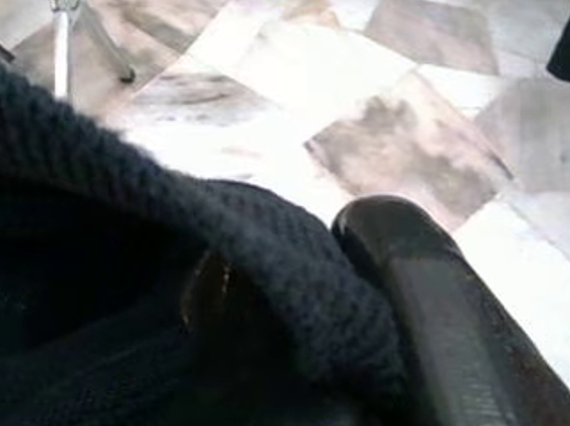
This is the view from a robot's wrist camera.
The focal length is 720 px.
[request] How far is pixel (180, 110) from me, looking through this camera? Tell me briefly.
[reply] Pixel (180, 110) sits 1.31 m from the camera.
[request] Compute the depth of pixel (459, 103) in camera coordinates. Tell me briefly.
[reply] By my estimate, pixel (459, 103) is 1.37 m from the camera.
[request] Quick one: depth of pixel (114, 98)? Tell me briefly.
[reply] Pixel (114, 98) sits 1.32 m from the camera.
